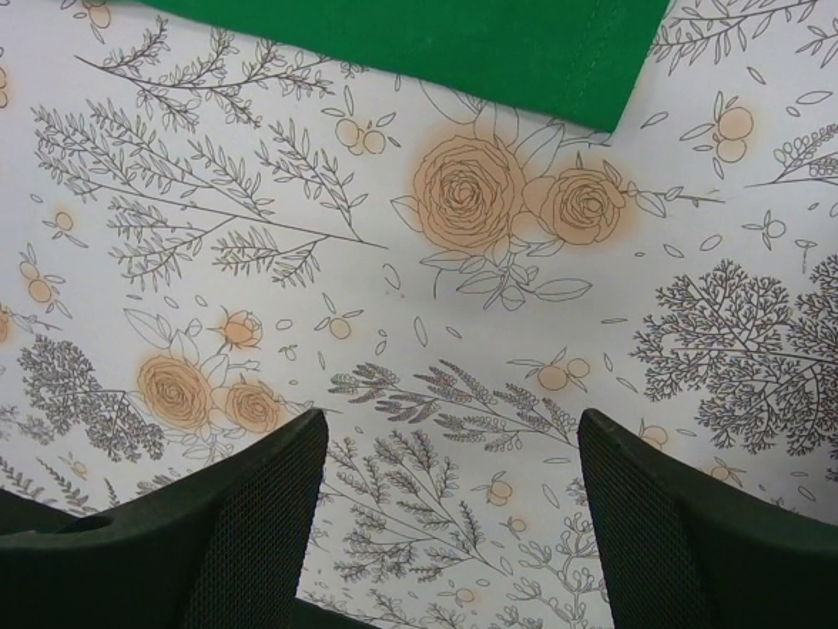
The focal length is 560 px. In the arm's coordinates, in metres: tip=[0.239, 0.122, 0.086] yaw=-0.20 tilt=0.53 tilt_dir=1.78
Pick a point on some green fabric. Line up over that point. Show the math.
Green fabric: at (565, 60)
Going straight down, the gripper lands at: (497, 325)
Offset right in the image ≈ 0.019 m
Offset up in the image ≈ 0.093 m
Image right, in the arm's axes = (cos(yaw), sin(yaw)) = (cos(-0.20), sin(-0.20)) = (0.980, -0.199)
Image up, in the arm's axes = (-sin(yaw), cos(yaw)) = (0.199, 0.980)
Move = offset right · image right + offset up · image up = 0.019 · (0.980, -0.199) + 0.093 · (0.199, 0.980) = (0.037, 0.087) m
New position = tip + move = (0.239, 0.122) + (0.037, 0.087) = (0.276, 0.209) m
Length of the move = √(0.037² + 0.087²) = 0.095 m
Lined up before moving (within 0.02 m)? 0.095 ≥ 0.02, so no
